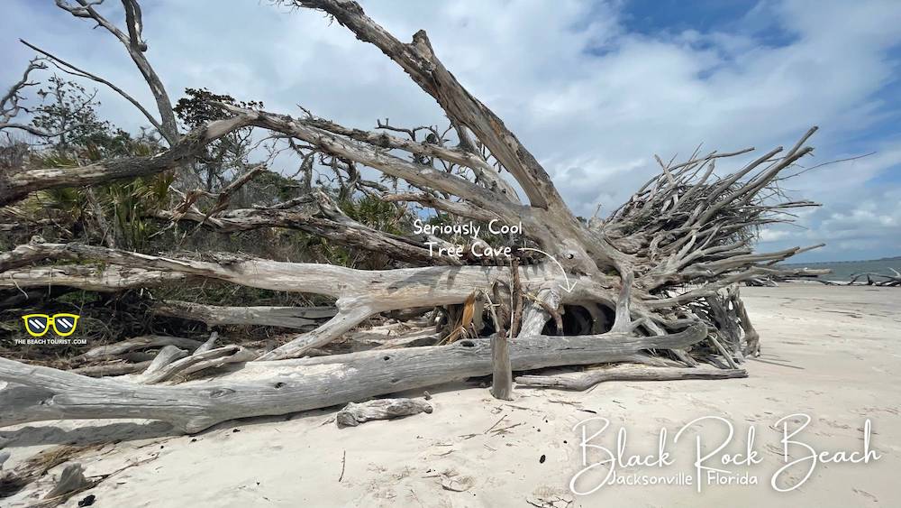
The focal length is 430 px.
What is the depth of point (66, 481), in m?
2.346
